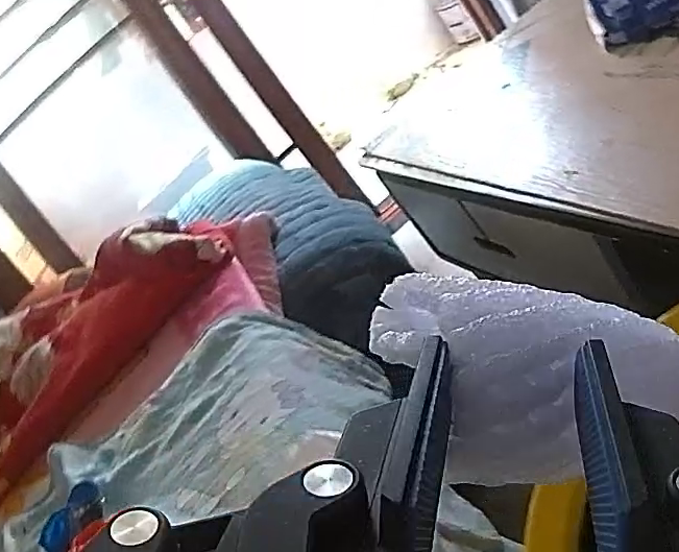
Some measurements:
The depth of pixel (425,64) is 2983 mm.
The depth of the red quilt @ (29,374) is 790 mm.
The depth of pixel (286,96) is 1868 mm.
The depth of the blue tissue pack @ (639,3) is 781 mm.
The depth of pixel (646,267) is 573 mm.
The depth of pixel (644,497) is 72 mm.
